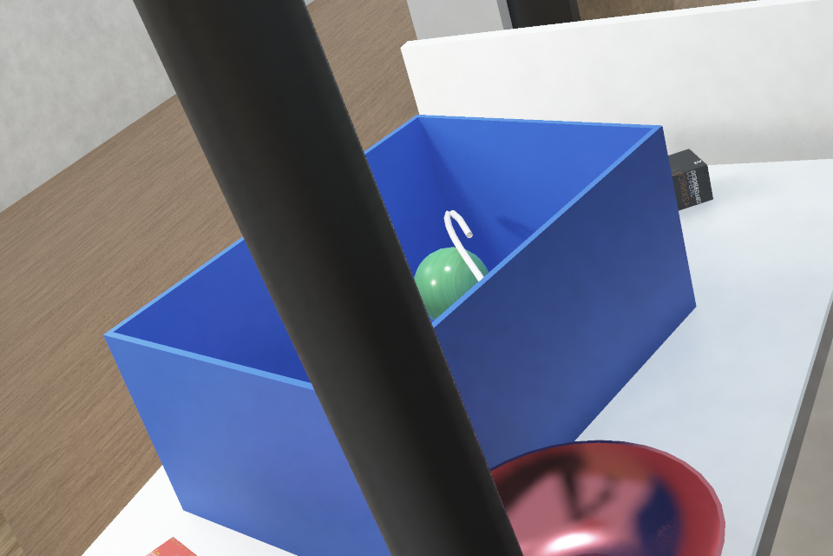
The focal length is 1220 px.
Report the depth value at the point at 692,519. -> 0.77 metres
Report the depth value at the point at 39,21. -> 4.56 metres
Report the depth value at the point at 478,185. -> 1.13 metres
